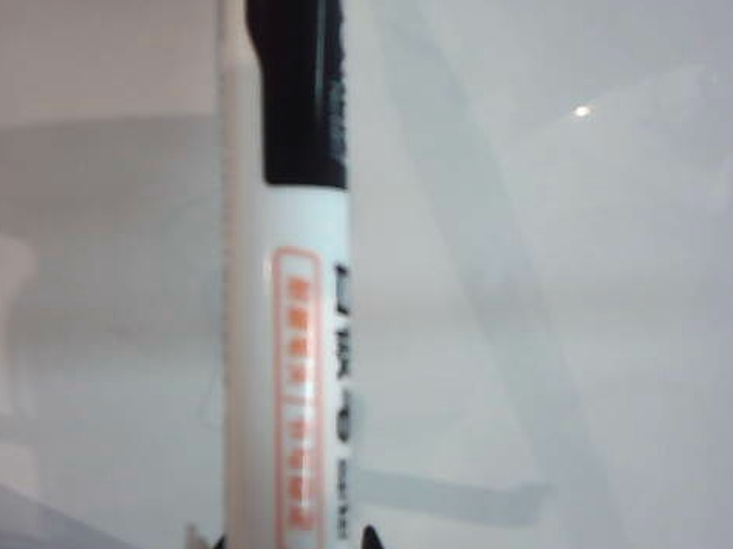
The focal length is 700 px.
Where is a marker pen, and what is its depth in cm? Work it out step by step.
Position in the image: (291, 364)
Edges: (226, 273), (348, 268)
Size in the image = sqrt((348 - 226)**2 + (273 - 268)**2) = 122 px
Actual size ~ 1.4 cm
Depth = focal length * actual size / size in the image = 700 * 1.4 / 122 = 8.0 cm
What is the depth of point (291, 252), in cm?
7.9
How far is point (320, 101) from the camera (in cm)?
8.1
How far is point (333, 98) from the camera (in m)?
0.082
